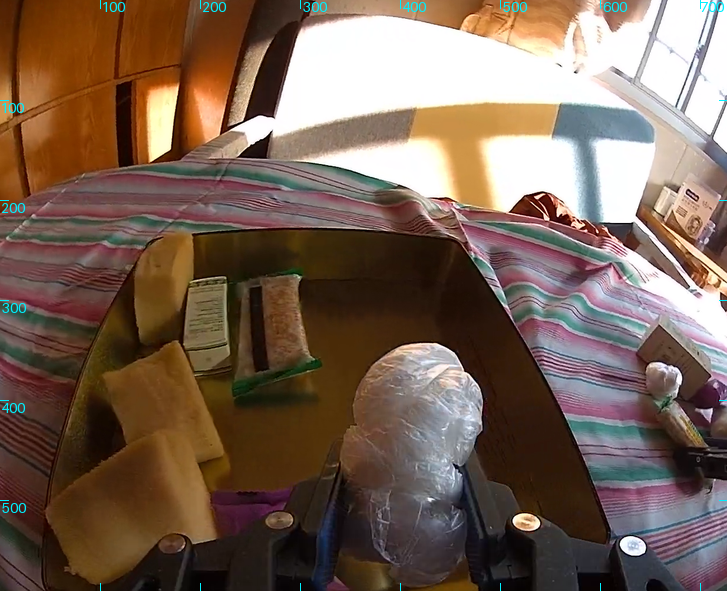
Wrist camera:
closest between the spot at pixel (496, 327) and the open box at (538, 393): the open box at (538, 393)
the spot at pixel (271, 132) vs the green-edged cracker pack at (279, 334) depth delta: 27.7in
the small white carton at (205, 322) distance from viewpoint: 9.1in
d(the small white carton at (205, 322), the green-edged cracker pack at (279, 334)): 2.1in
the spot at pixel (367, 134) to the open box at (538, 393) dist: 34.7in
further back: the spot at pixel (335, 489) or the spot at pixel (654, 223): the spot at pixel (654, 223)
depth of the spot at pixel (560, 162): 34.6in
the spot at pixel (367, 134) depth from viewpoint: 36.2in
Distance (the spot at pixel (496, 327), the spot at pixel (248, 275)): 8.3in
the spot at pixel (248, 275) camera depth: 12.2in
